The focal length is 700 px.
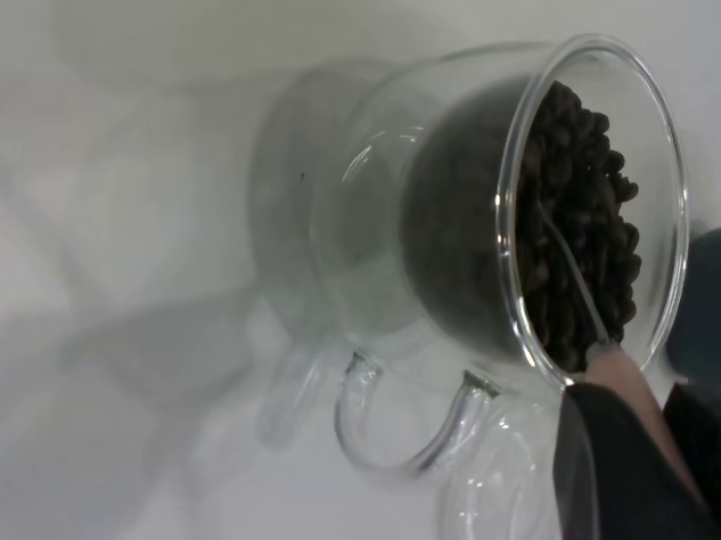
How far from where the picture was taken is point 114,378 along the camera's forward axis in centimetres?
17.1

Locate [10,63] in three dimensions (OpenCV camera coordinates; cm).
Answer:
(-7.6, -4.5, 15.4)

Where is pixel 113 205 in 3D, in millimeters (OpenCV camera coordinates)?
(-60, -16, 170)

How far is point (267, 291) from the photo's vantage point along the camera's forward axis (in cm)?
20.1

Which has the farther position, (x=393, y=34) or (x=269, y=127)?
(x=393, y=34)

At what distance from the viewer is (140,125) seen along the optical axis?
17.5 centimetres

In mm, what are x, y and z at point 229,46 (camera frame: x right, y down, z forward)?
(-36, -61, 192)

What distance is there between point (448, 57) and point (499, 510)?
7.03 inches

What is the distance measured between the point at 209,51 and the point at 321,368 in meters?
0.097

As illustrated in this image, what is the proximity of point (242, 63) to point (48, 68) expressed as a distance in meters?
0.052

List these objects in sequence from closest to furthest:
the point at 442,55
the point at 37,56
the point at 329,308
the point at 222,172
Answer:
1. the point at 37,56
2. the point at 222,172
3. the point at 329,308
4. the point at 442,55

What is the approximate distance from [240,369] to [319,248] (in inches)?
1.73

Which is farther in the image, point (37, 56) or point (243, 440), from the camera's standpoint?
point (243, 440)

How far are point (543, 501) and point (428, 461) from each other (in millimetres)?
83

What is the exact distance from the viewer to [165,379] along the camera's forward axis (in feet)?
0.591

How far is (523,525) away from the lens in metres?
0.295

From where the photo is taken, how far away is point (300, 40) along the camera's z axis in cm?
20.9

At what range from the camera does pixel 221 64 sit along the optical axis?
7.49 inches

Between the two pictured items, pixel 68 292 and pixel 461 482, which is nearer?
pixel 68 292

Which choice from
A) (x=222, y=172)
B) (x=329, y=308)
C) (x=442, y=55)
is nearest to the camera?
(x=222, y=172)

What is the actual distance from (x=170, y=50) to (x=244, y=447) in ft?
0.356

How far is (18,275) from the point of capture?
0.512 ft

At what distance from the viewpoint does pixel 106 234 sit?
0.169 m
